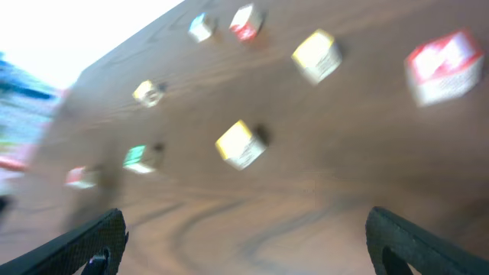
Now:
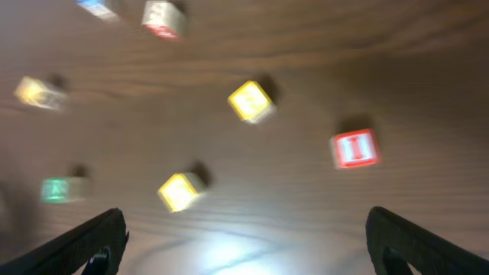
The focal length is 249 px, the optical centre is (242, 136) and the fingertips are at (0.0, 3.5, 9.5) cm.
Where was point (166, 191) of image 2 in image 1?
[221, 140]
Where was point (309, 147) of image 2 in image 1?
[382, 88]
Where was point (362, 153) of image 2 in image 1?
[451, 55]
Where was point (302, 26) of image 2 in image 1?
out of view
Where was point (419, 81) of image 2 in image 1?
out of view
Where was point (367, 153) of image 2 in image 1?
[458, 53]
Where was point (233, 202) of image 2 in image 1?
[289, 159]
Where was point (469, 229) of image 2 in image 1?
out of view
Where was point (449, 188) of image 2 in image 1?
out of view
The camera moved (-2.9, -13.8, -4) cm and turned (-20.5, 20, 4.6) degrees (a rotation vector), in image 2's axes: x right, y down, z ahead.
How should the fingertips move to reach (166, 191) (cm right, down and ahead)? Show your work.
Match in image 1: (221, 140)
Lens distortion: small
With the camera's turn undone = (221, 140) rotated by (20.5, -20, -4.6) degrees = (118, 48)
Disparity in y = 48 - 191 = -143 px
Pixels from centre = 48 - 136 = -88 px
Depth = (focal length * move down - pixels from centre * move ahead) / disparity = (249 * (-13.8) - (-88) * (-4)) / (-143) = (-3436.2 - 352) / (-143) = -3788.2 / (-143) = 26.5 cm
Right of the camera = (x - centre x) * depth / focal length = (166 - 242) * 26.5 / 249 = -8.1 cm
Down from the camera = (y - centre y) * depth / focal length = (191 - 136) * 26.5 / 249 = 5.9 cm
From the fingertips = (right, down, depth) - fingertips = (-8.1, 5.9, 26.5) - (0.0, 3.5, 9.5) = (-8.1, 2.4, 17.0) cm
If I closed now, would that point be between the fingertips? no
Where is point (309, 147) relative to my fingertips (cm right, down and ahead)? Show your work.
Match in image 1: (382, 88)
Lens distortion: small
With the camera's turn undone = (382, 88) rotated by (20.5, -20, -4.6) degrees = (286, -12)
Disparity in y = -12 - 147 = -159 px
Pixels from centre = -12 - 136 = -148 px
Depth = (focal length * move down - pixels from centre * move ahead) / disparity = (249 * (-13.8) - (-148) * (-4)) / (-159) = (-3436.2 - 592) / (-159) = -4028.2 / (-159) = 25.3 cm
Right of the camera = (x - centre x) * depth / focal length = (309 - 242) * 25.3 / 249 = 6.8 cm
Down from the camera = (y - centre y) * depth / focal length = (147 - 136) * 25.3 / 249 = 1.1 cm
From the fingertips = (right, down, depth) - fingertips = (6.8, 1.1, 25.3) - (0.0, 3.5, 9.5) = (6.8, -2.4, 15.8) cm
If I closed now, would that point be between the fingertips? no
